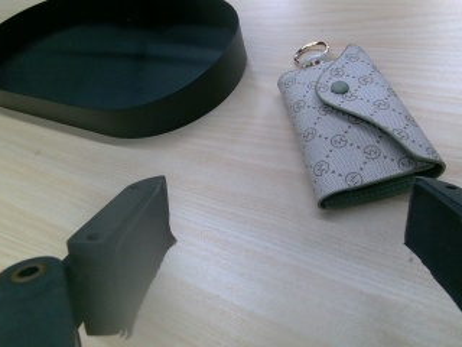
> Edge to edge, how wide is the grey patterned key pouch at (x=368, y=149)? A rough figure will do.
6 centimeters
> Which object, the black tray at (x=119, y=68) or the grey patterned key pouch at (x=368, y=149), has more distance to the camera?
the black tray
